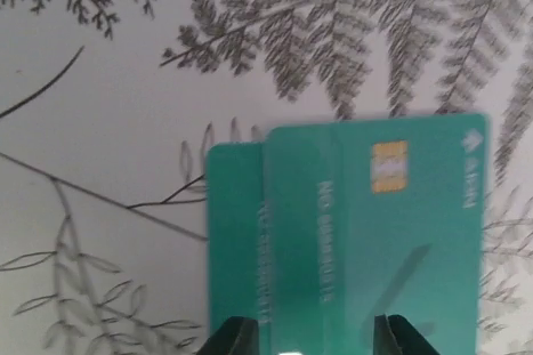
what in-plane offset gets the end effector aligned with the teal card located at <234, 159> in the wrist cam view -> Left: 17 mm, then up: 32 mm
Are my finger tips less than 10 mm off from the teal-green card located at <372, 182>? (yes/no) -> No
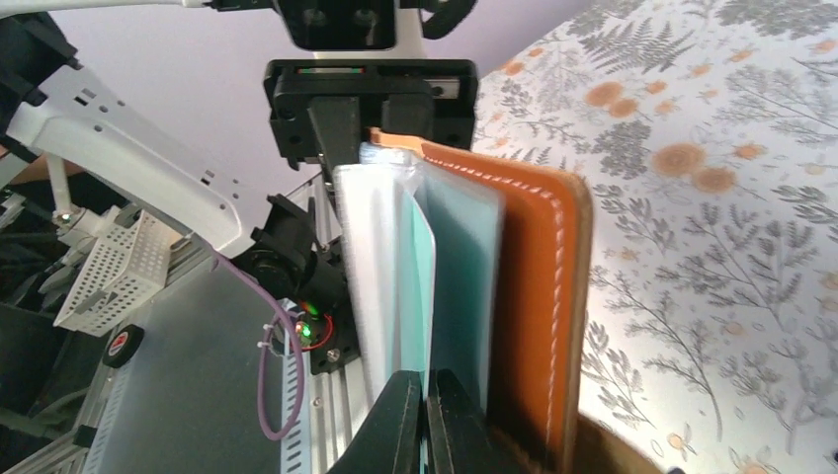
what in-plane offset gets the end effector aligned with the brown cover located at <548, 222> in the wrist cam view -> Right: 19 mm, then up: 45 mm
